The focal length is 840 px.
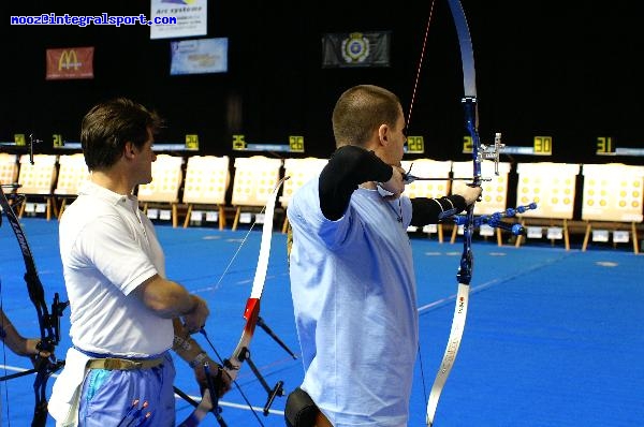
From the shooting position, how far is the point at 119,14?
14.5 metres

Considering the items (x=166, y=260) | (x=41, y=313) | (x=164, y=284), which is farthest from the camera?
(x=166, y=260)

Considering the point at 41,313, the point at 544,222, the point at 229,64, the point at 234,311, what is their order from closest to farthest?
the point at 41,313 → the point at 234,311 → the point at 544,222 → the point at 229,64

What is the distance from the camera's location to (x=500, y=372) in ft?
14.3

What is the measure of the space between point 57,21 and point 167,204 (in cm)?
417

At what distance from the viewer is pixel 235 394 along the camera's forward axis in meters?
3.98

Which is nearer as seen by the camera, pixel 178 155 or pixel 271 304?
pixel 271 304

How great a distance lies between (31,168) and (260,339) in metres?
11.6

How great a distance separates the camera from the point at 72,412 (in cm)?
189

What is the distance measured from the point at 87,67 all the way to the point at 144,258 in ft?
44.5

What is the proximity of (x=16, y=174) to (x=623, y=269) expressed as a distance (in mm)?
11221

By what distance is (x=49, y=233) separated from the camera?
11781 mm

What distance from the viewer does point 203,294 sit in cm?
657

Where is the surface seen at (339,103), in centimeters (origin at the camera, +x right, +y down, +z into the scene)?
(4, -23, 180)

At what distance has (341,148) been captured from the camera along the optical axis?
1.63m

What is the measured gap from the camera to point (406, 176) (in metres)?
1.84

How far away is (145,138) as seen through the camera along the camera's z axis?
1.93m

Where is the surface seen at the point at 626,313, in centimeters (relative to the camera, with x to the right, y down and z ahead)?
(219, 72, 605)

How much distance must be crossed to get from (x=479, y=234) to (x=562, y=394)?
7926mm

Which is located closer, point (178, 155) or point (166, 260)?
point (166, 260)

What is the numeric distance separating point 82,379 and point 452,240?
9694mm

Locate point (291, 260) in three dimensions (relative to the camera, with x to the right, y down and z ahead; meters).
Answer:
(-0.07, 0.11, 1.91)
